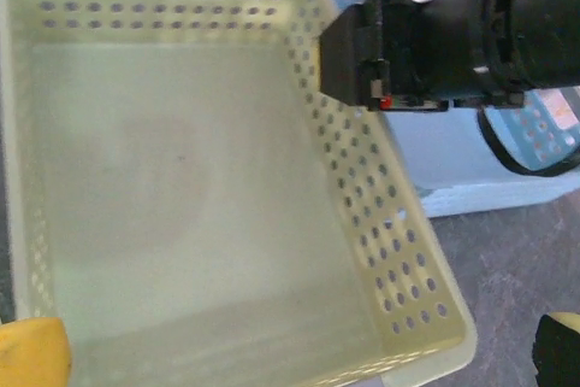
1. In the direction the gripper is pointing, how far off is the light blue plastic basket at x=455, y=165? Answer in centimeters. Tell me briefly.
33.4 cm forward.
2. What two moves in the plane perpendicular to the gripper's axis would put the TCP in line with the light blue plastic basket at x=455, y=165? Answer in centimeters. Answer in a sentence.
Go 14.7 cm right and 12.4 cm down.
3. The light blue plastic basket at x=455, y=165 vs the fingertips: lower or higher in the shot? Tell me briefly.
The light blue plastic basket at x=455, y=165 is higher in the shot.
